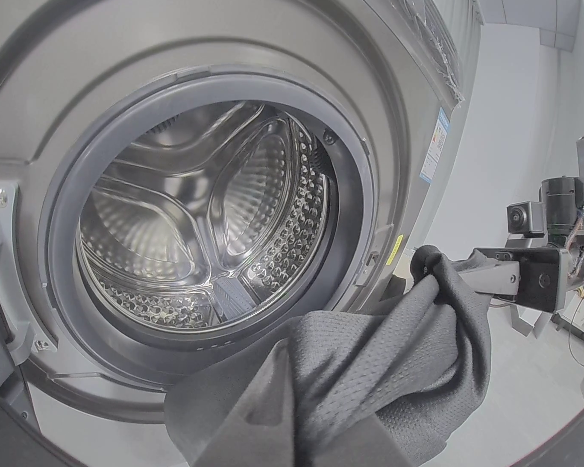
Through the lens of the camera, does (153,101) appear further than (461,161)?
No

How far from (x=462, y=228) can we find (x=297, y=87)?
2.502m

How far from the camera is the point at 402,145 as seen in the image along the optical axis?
24.3 cm

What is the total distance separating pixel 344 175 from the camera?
0.247m

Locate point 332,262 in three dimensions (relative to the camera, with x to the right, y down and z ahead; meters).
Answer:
(0.058, 0.043, 0.319)

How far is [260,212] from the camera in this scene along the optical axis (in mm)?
534

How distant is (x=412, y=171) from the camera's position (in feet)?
0.921

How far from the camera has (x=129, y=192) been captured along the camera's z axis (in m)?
0.343

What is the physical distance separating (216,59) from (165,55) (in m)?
0.030

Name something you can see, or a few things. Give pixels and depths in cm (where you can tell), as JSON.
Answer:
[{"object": "garment", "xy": [382, 357]}, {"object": "empty steel drum", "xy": [202, 219], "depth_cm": 44.1}]

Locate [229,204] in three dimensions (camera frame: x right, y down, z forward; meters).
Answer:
(-0.137, -0.064, 0.474)

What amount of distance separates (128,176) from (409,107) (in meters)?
0.444

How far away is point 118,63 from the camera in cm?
7.8

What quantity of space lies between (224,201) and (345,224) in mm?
281

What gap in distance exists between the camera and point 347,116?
177 mm

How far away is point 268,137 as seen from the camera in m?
0.457

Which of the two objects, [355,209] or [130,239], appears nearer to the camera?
[355,209]

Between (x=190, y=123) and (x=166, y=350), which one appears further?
(x=190, y=123)
